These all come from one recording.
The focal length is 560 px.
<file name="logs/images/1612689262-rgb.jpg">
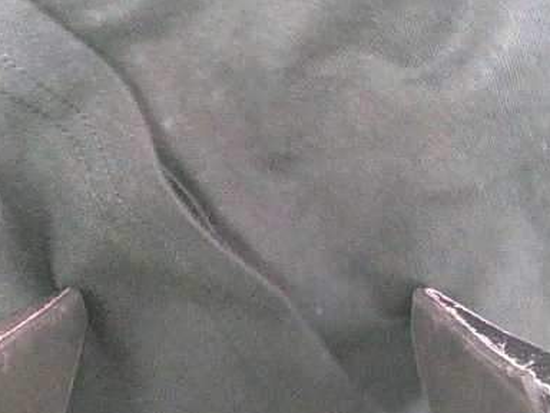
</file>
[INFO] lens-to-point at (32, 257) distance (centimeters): 14
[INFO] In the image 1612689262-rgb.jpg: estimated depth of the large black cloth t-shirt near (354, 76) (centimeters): 14
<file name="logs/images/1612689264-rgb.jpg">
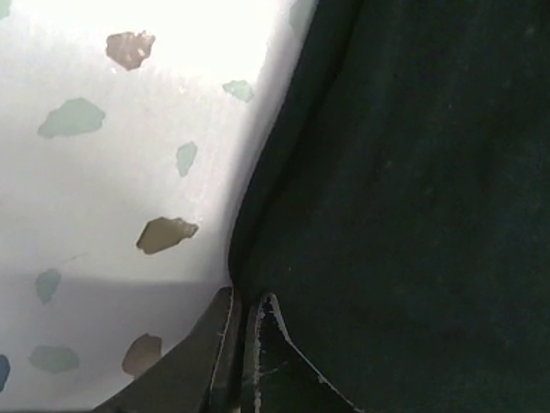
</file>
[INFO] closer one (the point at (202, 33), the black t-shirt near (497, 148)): point at (202, 33)
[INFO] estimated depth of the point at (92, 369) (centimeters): 14
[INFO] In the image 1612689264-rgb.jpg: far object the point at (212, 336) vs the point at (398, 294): point at (398, 294)
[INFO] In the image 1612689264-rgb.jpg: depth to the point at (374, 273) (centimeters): 17
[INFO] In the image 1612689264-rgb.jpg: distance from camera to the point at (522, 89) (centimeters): 19
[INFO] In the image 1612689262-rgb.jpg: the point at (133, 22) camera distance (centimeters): 13
